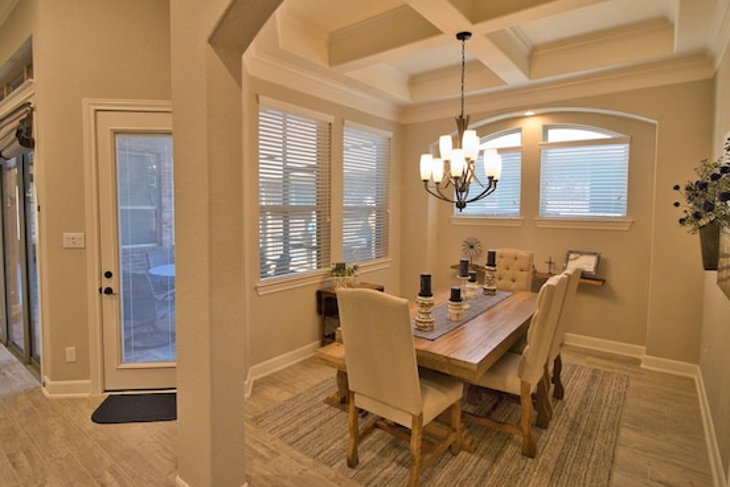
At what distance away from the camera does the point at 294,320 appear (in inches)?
157

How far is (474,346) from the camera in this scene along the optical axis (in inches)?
95.1

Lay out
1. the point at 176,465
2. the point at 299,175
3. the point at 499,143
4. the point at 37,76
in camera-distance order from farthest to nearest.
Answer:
the point at 499,143
the point at 299,175
the point at 37,76
the point at 176,465

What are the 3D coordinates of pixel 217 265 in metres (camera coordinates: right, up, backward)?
(-0.69, -0.10, -1.78)

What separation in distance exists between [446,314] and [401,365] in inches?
44.4

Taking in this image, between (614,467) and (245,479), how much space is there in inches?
85.6

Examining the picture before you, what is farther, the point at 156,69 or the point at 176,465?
the point at 156,69

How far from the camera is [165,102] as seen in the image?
2.94 m

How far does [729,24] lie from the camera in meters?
2.77

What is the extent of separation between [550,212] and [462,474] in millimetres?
3356

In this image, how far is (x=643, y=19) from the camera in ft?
11.4

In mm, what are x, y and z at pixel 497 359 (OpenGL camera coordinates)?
(889, -776, -2698)

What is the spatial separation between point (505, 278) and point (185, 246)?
335cm

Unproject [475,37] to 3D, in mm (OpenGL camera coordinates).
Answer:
(862, 1616, -3069)

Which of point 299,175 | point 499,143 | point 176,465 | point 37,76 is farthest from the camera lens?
point 499,143

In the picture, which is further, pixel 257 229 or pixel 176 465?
pixel 257 229

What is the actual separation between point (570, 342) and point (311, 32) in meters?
4.36

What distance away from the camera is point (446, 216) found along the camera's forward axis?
545 centimetres

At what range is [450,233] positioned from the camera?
17.8ft

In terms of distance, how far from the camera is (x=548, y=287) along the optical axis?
237 cm

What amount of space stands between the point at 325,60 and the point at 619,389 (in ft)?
13.0

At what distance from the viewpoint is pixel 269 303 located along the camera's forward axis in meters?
3.70

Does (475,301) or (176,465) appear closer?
(176,465)
